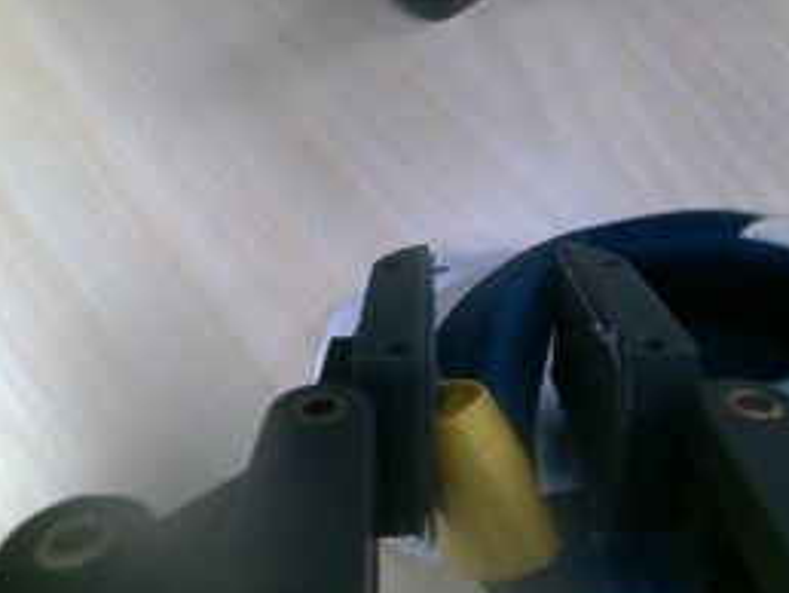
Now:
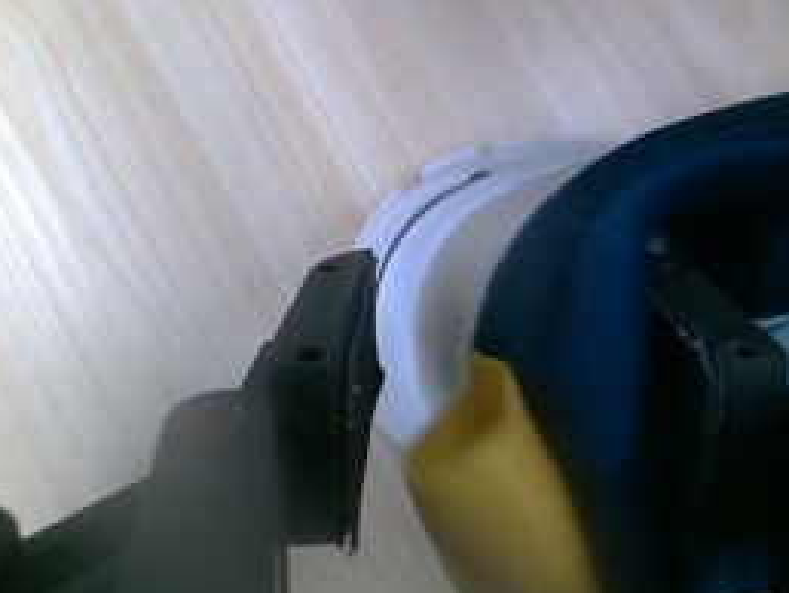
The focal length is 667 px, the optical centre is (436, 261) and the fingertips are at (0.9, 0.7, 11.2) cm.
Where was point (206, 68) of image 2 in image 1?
[100, 251]
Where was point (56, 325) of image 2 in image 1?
out of view
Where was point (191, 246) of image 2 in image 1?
[97, 412]
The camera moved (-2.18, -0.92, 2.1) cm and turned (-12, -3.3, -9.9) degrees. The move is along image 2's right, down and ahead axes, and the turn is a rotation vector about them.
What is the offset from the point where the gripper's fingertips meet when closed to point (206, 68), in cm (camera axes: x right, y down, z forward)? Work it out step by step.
Same point in image 1: (100, 251)
Lens distortion: small
Corrected for the turn = (100, 251) rotated by (12, 3.3, 9.9) degrees = (155, 56)
Parallax in x = 155 − 206 = -51 px
Pixels from centre = 155 − 436 = -281 px
Depth = (focal length × move right − pixels from centre × move ahead) ÷ parallax = (667 × (-2.18) − (-281) × 2.1) ÷ (-51) = (-1454.06 − (-590.1)) ÷ (-51) = -863.96 ÷ (-51) = 16.9 cm
Right of the camera = (x − centre x) × depth ÷ focal length = (206 − 436) × 16.9 ÷ 667 = -5.8 cm
Down from the camera = (y − centre y) × depth ÷ focal length = (68 − 261) × 16.9 ÷ 667 = -4.9 cm
Offset = (right, down, depth) − fingertips = (-5.8, -4.9, 16.9) − (0.9, 0.7, 11.2) = (-6.7, -5.6, 5.7) cm
Would the fingertips close on that exact spot? no
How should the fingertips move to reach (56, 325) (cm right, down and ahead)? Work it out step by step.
Same point in image 1: out of view, so can't triangulate
Depth ≈ 17.2 cm
Right of the camera = (x − centre x) × depth ÷ focal length = (56 − 436) × 17.2 ÷ 667 = -9.8 cm
Down from the camera = (y − centre y) × depth ÷ focal length = (325 − 261) × 17.2 ÷ 667 = 1.7 cm
Offset = (right, down, depth) − fingertips = (-9.8, 1.7, 17.2) − (0.9, 0.7, 11.2) = (-10.7, 1.0, 6.0) cm
Would the fingertips close on that exact spot? no
